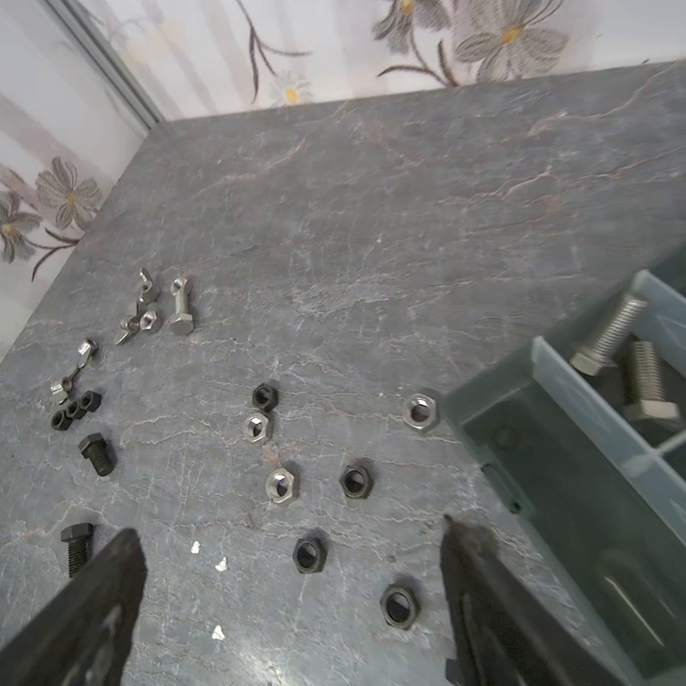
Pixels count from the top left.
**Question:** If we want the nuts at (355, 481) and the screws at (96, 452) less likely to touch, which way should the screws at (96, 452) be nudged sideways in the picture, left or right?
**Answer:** Left.

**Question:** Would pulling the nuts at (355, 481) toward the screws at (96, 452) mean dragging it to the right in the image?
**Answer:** No.

